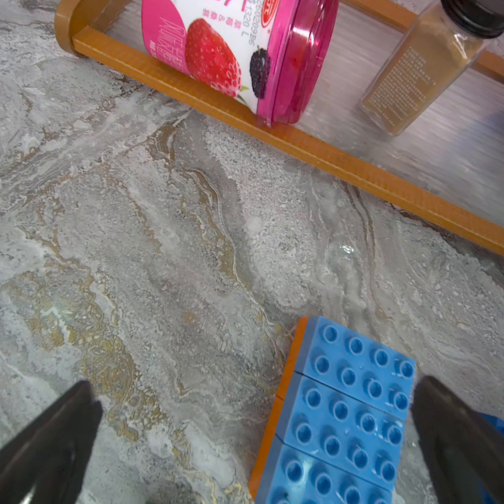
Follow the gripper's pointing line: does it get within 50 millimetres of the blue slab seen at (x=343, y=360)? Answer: No
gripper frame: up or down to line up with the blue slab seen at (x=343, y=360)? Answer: Down
